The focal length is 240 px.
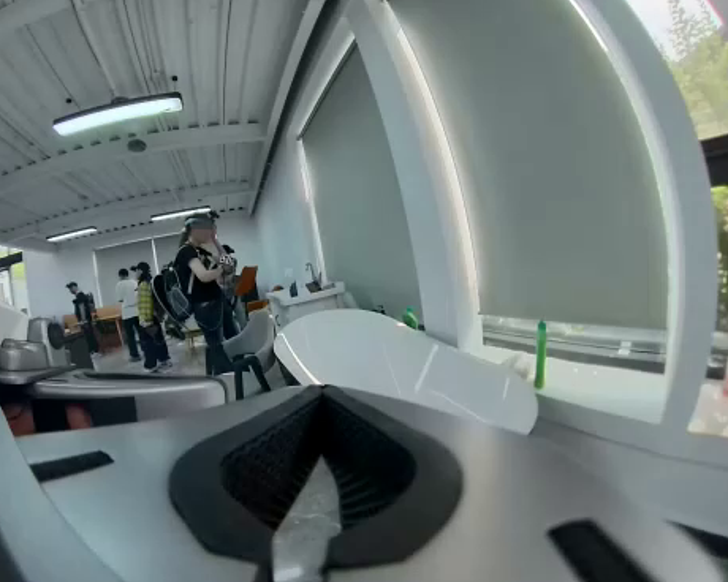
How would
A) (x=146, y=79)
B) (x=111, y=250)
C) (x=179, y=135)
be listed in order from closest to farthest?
(x=146, y=79) < (x=179, y=135) < (x=111, y=250)

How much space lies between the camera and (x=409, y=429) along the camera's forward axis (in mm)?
74

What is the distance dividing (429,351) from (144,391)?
111.7cm

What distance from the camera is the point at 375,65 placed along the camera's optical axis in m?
0.956

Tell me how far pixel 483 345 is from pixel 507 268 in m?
0.433

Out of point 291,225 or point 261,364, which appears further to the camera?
point 291,225

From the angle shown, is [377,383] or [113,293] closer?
[377,383]

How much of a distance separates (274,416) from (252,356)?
43.00 inches

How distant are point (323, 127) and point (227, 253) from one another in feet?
4.594

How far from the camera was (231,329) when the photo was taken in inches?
63.61

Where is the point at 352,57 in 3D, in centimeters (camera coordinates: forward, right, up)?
(125.5, -1.3, 163.9)

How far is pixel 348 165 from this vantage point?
1.682m

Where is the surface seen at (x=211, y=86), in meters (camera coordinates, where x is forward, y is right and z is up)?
(1.407, -1.291, 1.835)

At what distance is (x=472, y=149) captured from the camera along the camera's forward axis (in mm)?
901

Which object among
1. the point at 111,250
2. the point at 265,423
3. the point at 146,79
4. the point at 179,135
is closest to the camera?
the point at 265,423

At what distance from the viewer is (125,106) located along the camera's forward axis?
90.5 centimetres

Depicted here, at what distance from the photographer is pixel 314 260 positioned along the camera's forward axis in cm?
245.3

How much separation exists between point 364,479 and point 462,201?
115.7 cm

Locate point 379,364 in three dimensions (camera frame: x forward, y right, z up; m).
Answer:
(1.391, 0.093, -0.430)

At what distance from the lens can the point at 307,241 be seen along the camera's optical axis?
95.48 inches

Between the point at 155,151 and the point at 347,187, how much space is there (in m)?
2.141

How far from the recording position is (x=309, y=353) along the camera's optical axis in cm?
136.3

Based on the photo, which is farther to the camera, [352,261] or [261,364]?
[352,261]
